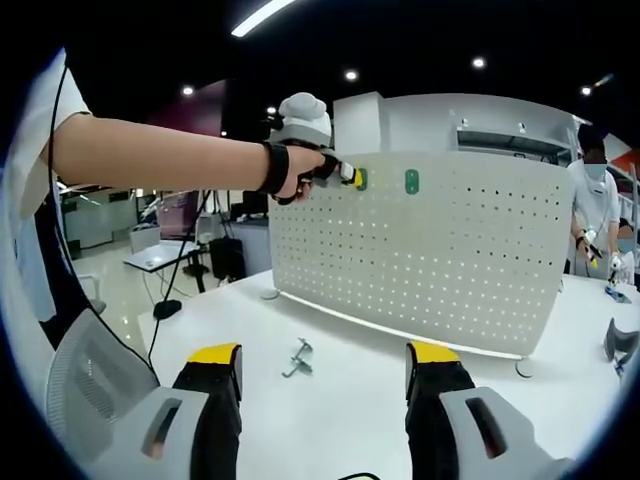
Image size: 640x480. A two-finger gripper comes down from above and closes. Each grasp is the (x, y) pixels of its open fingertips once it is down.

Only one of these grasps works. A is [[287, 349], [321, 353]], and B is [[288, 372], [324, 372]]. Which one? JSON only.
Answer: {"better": "A", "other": "slips"}

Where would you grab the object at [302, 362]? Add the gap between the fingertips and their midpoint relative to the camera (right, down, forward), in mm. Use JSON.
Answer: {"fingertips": [[290, 349], [316, 377]], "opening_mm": 89, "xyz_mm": [-37, 207, 337]}

